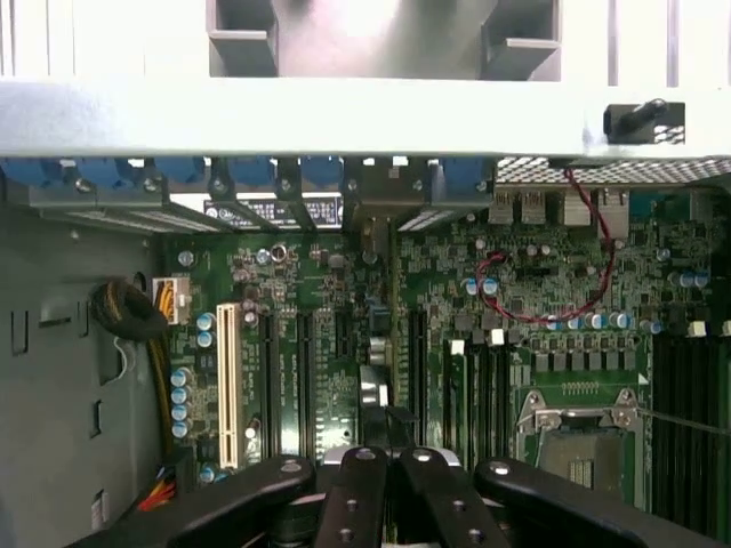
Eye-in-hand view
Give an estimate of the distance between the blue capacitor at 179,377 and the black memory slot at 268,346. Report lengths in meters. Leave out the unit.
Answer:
0.049
